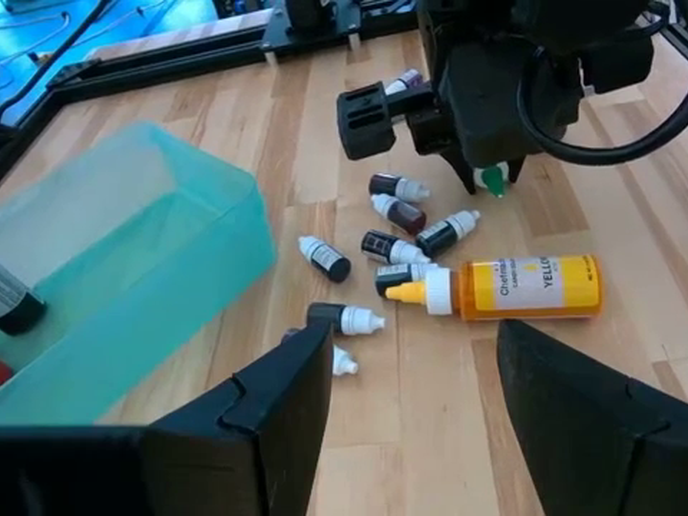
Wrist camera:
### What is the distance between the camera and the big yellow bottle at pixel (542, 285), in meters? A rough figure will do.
0.25 m.

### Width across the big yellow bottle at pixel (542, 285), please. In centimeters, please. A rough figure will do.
3 cm.

